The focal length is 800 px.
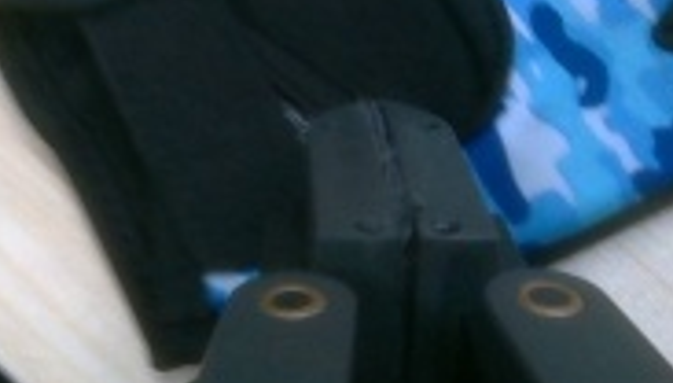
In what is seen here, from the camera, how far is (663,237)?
0.414ft

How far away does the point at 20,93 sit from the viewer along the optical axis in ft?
0.427

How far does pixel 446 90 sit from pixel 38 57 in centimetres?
6.8

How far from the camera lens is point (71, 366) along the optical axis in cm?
11.9

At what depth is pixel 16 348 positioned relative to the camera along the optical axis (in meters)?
0.123

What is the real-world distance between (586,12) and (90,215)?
0.283 ft

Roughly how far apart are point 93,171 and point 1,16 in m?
0.040

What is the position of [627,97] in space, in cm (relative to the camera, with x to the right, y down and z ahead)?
(4.6, -1.5, 12.9)

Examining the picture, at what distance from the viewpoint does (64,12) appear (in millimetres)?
129

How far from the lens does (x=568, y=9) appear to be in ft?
0.434

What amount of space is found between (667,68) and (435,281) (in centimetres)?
7.5

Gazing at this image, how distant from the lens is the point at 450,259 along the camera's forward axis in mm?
77

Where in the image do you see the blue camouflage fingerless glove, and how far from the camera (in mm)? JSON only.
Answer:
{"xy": [546, 5], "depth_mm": 132}

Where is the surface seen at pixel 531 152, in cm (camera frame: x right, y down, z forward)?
(2.6, -0.5, 11.0)

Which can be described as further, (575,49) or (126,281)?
(575,49)

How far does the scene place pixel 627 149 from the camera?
0.128m
